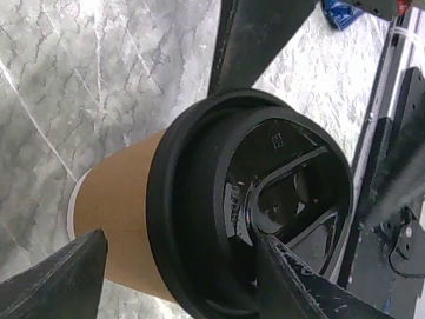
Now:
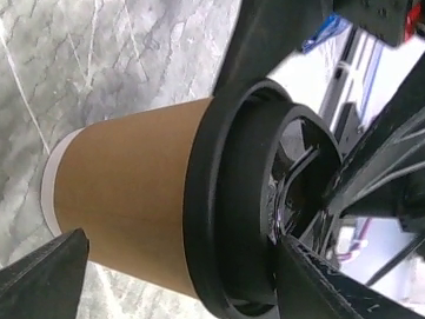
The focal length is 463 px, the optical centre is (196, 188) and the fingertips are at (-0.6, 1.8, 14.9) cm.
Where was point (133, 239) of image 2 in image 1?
[133, 243]
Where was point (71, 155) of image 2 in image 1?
[90, 178]
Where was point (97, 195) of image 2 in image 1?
[102, 212]
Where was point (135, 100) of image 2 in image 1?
[153, 114]
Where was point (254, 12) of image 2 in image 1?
[234, 8]
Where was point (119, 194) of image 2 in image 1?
[114, 210]
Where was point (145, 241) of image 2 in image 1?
[137, 248]
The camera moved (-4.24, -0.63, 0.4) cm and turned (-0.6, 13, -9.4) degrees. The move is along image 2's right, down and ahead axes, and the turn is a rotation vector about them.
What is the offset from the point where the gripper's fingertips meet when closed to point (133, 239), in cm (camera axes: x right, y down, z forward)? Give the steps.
In image 1: (133, 243)
Lens distortion: small
Corrected for the turn = (133, 243) rotated by (0.6, -13, 9.4) degrees = (13, 221)
Parallax in x = 13 - 133 = -120 px
Pixels from centre = 13 - 196 = -183 px
Depth = (focal length * move right - pixels from centre * move ahead) / parallax = (463 * (-4.24) - (-183) * 0.4) / (-120) = (-1963.12 - (-73.2)) / (-120) = -1889.92 / (-120) = 15.7 cm
Right of the camera = (x - centre x) * depth / focal length = (133 - 196) * 15.7 / 463 = -2.1 cm
Down from the camera = (y - centre y) * depth / focal length = (239 - 188) * 15.7 / 463 = 1.7 cm
From the fingertips = (right, down, depth) - fingertips = (-2.1, 1.7, 15.7) - (-0.6, 1.8, 14.9) = (-1.5, -0.1, 0.8) cm
Between the fingers? maybe
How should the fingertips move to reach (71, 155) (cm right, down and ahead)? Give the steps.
In image 1: (90, 178)
Lens distortion: small
Corrected for the turn = (90, 178) rotated by (0.6, -13, 9.4) degrees = (-24, 144)
Parallax in x = -24 - 71 = -95 px
Pixels from centre = -24 - 196 = -220 px
Depth = (focal length * move right - pixels from centre * move ahead) / parallax = (463 * (-4.24) - (-220) * 0.4) / (-95) = (-1963.12 - (-88)) / (-95) = -1875.12 / (-95) = 19.7 cm
Right of the camera = (x - centre x) * depth / focal length = (71 - 196) * 19.7 / 463 = -5.3 cm
Down from the camera = (y - centre y) * depth / focal length = (155 - 188) * 19.7 / 463 = -1.4 cm
From the fingertips = (right, down, depth) - fingertips = (-5.3, -1.4, 19.7) - (-0.6, 1.8, 14.9) = (-4.7, -3.2, 4.8) cm
Between the fingers? no
